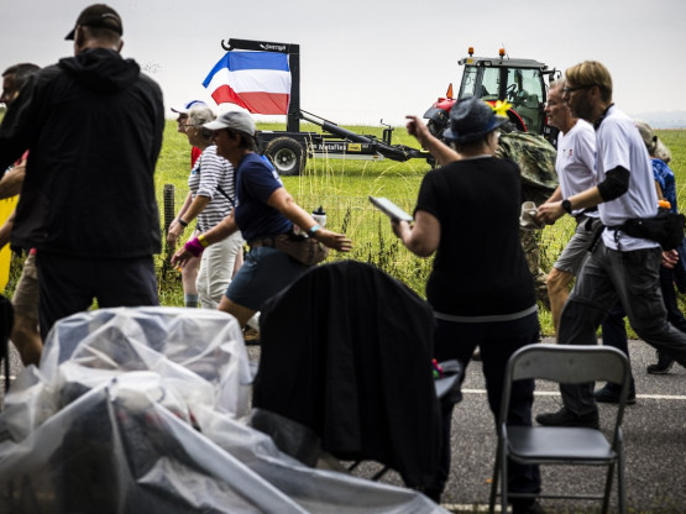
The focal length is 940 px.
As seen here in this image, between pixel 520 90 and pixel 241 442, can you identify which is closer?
pixel 241 442

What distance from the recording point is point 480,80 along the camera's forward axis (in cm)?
2141

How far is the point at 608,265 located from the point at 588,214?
62 centimetres

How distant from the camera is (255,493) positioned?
125 inches

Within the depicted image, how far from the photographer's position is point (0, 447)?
308 centimetres

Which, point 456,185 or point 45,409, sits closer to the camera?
point 45,409

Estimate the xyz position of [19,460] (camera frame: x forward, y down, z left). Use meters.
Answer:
(3.03, 0.65, 1.04)

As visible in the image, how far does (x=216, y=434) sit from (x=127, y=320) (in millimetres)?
569

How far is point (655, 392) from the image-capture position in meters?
6.51

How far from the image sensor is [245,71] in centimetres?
2162

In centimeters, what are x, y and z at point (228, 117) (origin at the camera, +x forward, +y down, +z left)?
(517, -76, 63)

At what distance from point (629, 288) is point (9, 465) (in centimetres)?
349

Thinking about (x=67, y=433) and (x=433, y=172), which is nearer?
(x=67, y=433)

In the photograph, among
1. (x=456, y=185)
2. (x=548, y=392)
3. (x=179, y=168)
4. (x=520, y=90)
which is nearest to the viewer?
(x=456, y=185)

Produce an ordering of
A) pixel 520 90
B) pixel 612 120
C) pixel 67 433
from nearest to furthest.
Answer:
pixel 67 433 < pixel 612 120 < pixel 520 90

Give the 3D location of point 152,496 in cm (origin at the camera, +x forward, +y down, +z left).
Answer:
(306, 78, 62)

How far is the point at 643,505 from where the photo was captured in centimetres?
444

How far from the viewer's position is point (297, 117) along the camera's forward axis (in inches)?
1001

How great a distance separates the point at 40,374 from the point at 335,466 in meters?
1.12

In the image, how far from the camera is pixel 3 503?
3.06 metres

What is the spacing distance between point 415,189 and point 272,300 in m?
13.0

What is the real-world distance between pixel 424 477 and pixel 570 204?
209 centimetres

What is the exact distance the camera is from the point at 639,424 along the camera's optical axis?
5.74 metres
